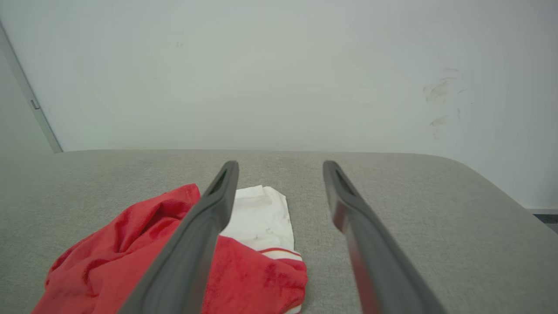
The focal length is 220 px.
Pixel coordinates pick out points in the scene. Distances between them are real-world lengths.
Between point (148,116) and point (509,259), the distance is 914 mm.
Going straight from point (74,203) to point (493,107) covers 1012 mm.
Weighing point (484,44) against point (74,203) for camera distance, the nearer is point (74,203).
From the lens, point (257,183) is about 363 mm away.
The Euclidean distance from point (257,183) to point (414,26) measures 564 mm.
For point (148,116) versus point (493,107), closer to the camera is point (493,107).
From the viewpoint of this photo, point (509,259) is 224 mm away.
